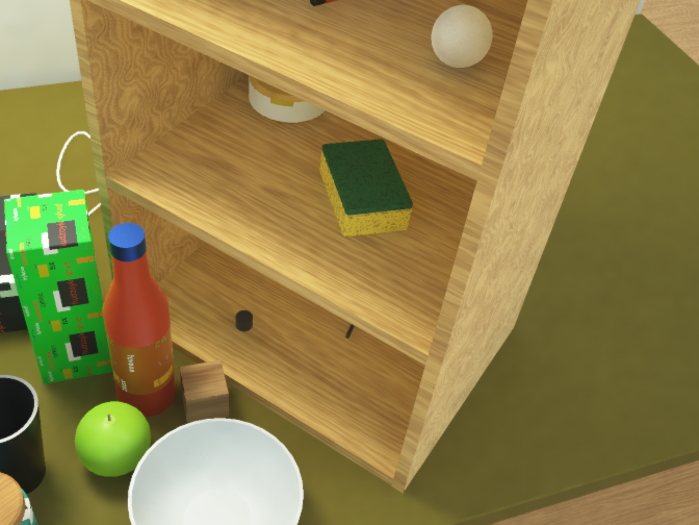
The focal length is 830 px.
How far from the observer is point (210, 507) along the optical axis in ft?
2.55

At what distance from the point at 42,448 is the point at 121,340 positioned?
0.408ft

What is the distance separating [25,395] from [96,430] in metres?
0.07

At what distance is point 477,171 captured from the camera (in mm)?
531

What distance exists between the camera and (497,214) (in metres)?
0.57

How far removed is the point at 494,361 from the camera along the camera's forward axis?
3.079 ft

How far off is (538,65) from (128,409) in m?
0.50

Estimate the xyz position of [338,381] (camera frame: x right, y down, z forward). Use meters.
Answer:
(-0.012, 0.126, 0.881)

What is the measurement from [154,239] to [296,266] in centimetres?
24.7

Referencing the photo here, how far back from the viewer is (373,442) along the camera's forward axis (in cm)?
83.5

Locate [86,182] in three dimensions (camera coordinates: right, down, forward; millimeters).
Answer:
(-343, -104, 1073)

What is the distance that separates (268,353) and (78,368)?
199 mm

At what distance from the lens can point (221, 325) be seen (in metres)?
0.92

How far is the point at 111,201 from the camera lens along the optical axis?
80.1 cm

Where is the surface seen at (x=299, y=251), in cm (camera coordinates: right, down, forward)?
(-4.5, -1.0, 73.3)

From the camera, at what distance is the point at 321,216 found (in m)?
0.77

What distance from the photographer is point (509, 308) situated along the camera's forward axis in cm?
86.3
